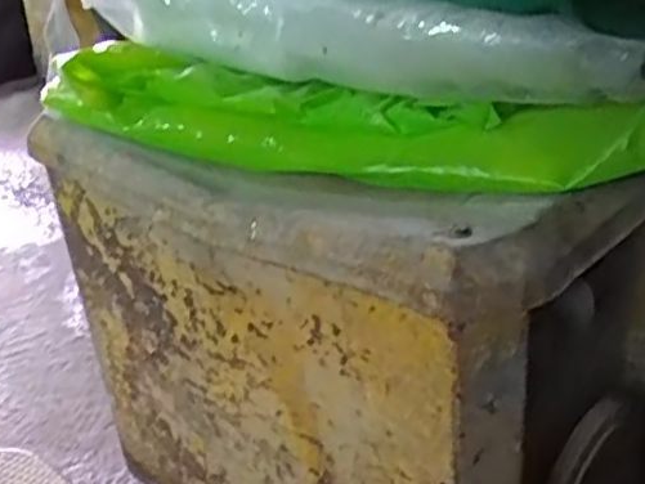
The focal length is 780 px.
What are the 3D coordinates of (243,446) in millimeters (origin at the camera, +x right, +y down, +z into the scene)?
(-75, 196, 754)

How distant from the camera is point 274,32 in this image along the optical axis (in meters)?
0.664

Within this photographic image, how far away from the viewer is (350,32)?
592mm

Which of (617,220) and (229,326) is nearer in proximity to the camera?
(617,220)

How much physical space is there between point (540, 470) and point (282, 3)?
0.437 meters

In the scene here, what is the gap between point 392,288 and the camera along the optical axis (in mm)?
510

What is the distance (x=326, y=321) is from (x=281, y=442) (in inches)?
6.61

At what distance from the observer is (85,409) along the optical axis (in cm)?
118.8

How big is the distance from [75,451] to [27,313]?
1.311 ft

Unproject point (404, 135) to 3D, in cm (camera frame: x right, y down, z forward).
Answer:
(6.2, -8.0, 59.3)

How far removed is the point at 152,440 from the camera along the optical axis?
90.4 cm

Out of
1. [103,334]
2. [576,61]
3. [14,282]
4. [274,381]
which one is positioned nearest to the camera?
[576,61]

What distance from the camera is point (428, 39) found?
0.515 metres

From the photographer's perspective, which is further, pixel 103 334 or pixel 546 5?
pixel 103 334

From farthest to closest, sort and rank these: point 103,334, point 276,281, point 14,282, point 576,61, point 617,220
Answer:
1. point 14,282
2. point 103,334
3. point 276,281
4. point 617,220
5. point 576,61

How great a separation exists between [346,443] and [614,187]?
0.293m

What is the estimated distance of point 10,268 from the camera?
159.2cm

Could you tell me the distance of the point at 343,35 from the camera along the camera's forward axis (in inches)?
23.64

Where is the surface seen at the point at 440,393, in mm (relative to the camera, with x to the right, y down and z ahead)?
(81, 103, 533)

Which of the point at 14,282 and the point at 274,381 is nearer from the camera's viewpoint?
the point at 274,381

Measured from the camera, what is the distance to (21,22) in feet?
8.862

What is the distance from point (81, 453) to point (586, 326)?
31.14 inches

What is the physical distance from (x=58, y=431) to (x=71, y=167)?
57.2 cm
